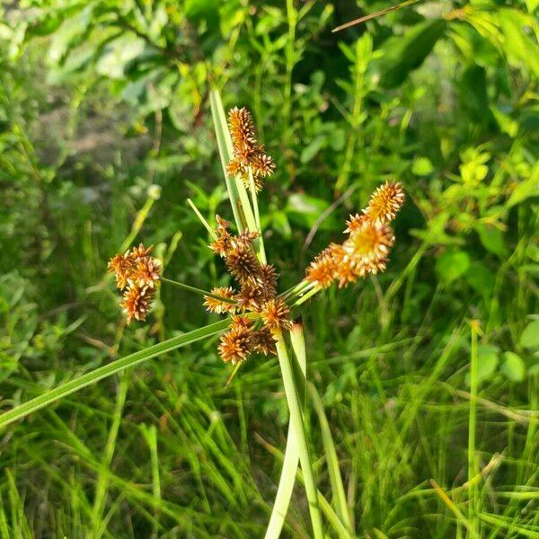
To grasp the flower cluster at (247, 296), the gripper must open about 2.0 cm.
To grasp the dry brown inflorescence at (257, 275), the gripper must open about 8.2 cm.
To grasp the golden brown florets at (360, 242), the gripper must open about 1.3 cm.
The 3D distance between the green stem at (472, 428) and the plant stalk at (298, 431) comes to 12.5 cm.
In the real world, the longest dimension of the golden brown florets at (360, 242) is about 3.2 cm.
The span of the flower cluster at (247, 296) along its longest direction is 3.7 cm.
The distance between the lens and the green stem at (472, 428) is 36.3 cm.
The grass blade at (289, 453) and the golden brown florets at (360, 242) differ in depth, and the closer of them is the golden brown florets.
